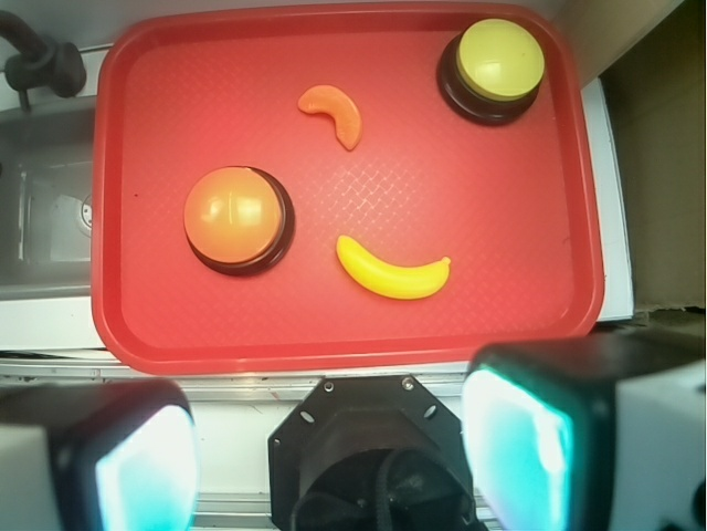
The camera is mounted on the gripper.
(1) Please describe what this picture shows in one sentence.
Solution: A red tray beside a sink holds two dome-shaped push buttons, one orange and one yellow, together with a toy banana and an orange segment-shaped piece, while parts of a gripper are visible along the bottom edge.
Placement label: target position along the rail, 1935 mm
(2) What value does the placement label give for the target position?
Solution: The label gives a target position of 1935 mm.
(3) Depth of the yellow button @ [494, 65] from the viewer? Tell me briefly.
Solution: It's 282 millimetres away.
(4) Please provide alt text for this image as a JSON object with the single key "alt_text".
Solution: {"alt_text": "Overhead view of a red tray with two push buttons, a toy banana and an orange segment-shaped piece."}
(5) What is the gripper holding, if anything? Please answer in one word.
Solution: Nothing
(6) What distance separates the point at [250, 30] from the camera? Tell me briefly.
Solution: 307 millimetres from the camera.
(7) Depth estimate for the orange button @ [235, 217], please. Tell me briefly.
Solution: Roughly 265 millimetres.
(8) How far off is the point at [382, 288] from whoever took this picture? Tell me briefly.
Solution: Approximately 285 millimetres.
